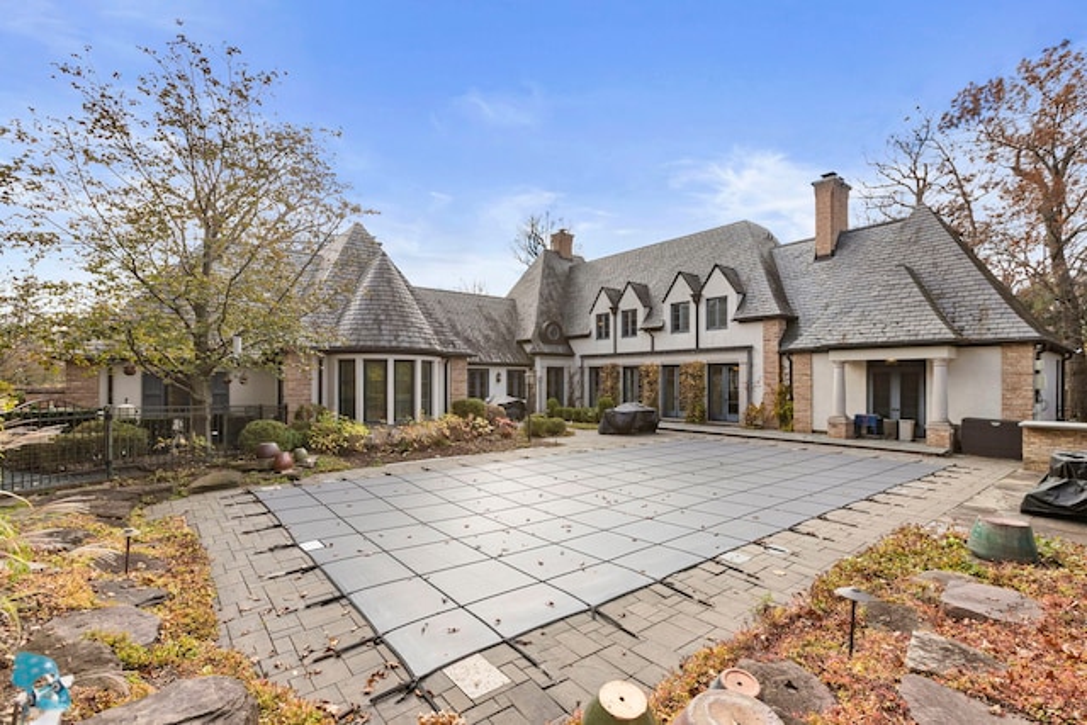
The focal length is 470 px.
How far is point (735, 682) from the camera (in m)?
2.443
